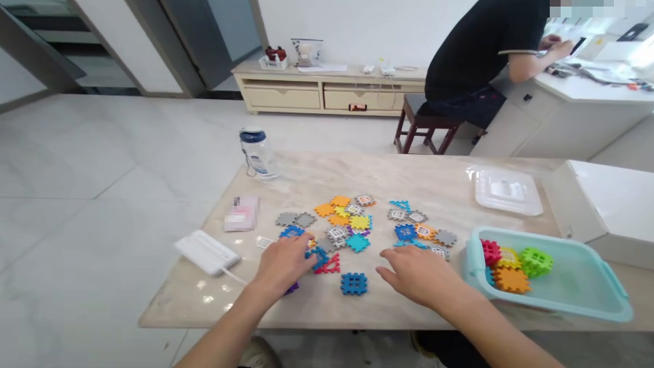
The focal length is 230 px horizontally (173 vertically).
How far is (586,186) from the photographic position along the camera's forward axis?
0.528m

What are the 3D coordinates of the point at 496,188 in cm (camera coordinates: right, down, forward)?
(55.6, 1.8, 69.3)

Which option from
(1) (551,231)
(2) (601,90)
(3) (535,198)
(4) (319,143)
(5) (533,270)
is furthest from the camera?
(4) (319,143)

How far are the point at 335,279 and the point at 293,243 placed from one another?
15.6 centimetres

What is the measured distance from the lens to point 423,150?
1.659 m

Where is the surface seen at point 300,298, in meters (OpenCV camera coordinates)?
(-0.052, 0.316, 0.490)

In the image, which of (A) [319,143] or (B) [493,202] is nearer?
(B) [493,202]

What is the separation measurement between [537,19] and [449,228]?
3.102 ft

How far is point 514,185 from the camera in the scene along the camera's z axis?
0.702m

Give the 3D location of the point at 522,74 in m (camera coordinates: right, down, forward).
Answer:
(0.735, -0.549, 0.788)

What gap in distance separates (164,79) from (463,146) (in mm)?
2593

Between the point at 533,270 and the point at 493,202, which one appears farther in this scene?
the point at 493,202

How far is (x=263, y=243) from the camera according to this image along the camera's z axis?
593 mm

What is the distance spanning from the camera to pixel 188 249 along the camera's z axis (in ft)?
1.845

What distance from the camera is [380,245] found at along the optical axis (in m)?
0.559

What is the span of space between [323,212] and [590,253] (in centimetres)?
60.1

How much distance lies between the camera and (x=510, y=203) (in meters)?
0.642

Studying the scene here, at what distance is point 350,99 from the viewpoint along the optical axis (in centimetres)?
181.5

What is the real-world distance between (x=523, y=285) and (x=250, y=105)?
85.40 inches

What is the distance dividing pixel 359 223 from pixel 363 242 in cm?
6.8

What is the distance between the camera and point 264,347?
75.3 cm

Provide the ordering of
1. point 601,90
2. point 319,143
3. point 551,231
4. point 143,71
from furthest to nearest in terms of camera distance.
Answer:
1. point 143,71
2. point 319,143
3. point 601,90
4. point 551,231

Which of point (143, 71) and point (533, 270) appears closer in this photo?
point (533, 270)
